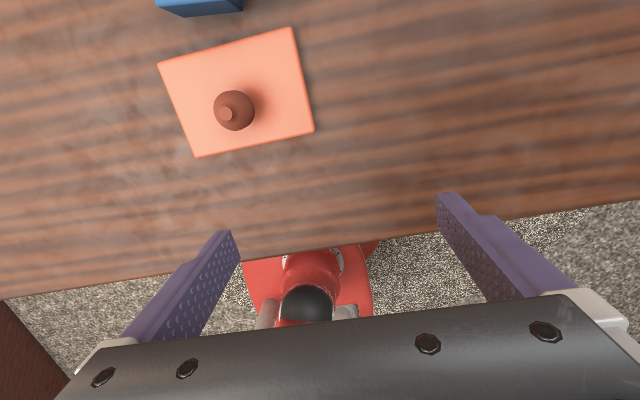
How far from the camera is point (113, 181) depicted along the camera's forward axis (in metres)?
0.333

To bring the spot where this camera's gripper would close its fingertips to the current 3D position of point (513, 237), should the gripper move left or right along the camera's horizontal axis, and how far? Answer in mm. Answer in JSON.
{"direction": "right", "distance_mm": 61}

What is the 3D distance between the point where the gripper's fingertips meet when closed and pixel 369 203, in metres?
0.184

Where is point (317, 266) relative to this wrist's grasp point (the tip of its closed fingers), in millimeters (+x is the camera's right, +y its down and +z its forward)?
(-12, 140, 497)

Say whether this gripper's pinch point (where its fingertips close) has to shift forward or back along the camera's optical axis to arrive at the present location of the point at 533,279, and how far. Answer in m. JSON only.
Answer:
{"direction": "back", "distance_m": 0.075}

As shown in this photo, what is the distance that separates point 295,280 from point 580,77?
1.844 ft

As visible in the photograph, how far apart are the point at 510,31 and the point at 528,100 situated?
0.068m

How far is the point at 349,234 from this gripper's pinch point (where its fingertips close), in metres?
0.198

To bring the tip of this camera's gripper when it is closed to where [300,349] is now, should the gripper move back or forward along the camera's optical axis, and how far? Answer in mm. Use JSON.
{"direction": "back", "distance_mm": 94}

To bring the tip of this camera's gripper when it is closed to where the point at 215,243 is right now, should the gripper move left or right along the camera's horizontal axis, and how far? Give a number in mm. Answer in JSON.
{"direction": "left", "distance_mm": 60}

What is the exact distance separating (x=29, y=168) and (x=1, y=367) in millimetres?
1955

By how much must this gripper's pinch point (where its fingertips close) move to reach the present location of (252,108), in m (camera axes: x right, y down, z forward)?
(-0.070, -0.102, 0.110)

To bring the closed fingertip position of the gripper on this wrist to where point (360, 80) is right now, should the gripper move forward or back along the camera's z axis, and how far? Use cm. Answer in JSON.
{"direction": "forward", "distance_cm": 12.4}

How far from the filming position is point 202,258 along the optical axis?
130 millimetres

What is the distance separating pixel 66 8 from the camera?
264 mm

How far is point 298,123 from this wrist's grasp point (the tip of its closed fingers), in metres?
0.168

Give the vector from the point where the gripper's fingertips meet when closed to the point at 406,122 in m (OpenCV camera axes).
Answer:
(0.084, -0.096, 0.138)

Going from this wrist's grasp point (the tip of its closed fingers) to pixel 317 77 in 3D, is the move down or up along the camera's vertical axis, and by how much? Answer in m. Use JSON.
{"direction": "up", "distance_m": 0.137}

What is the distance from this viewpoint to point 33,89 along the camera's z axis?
0.968 ft

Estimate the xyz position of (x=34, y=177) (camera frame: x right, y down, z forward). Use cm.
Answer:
(-34.6, -2.7, 33.6)
